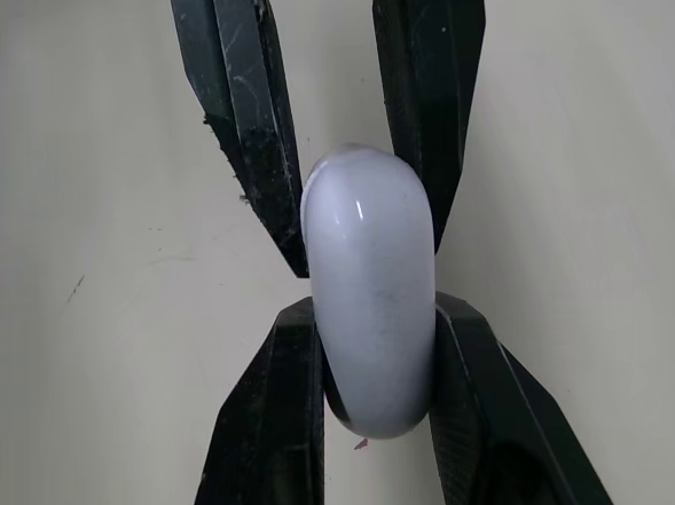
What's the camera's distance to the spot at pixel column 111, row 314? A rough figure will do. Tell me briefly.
Around 9 inches.
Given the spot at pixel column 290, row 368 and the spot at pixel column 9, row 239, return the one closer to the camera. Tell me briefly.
The spot at pixel column 290, row 368 is in front.
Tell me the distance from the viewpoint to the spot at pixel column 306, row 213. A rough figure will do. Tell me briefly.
The spot at pixel column 306, row 213 sits about 3 inches away.
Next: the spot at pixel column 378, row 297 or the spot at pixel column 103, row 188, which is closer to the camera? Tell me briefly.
That's the spot at pixel column 378, row 297.
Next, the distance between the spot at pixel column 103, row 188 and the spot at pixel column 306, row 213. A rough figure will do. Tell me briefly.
About 8 inches.
